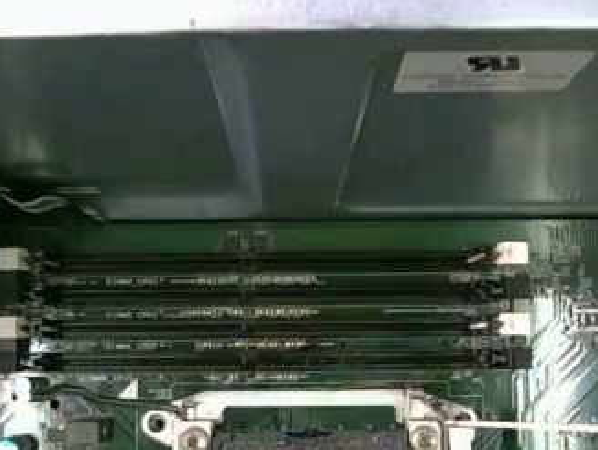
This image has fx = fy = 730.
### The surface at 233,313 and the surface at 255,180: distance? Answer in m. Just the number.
0.050

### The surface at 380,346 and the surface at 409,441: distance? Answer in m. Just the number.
0.030

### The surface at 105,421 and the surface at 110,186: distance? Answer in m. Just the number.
0.073

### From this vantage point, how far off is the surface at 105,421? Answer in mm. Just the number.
219

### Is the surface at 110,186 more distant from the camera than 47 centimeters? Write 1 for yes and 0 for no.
0

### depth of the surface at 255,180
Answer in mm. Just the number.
194

